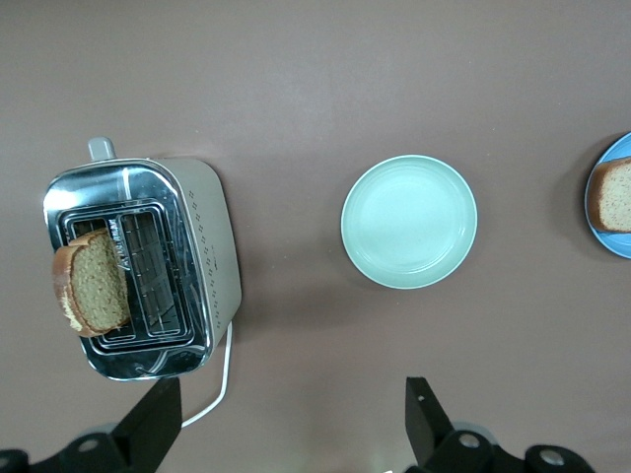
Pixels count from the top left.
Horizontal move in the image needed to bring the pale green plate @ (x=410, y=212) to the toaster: left.
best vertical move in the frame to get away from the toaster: down
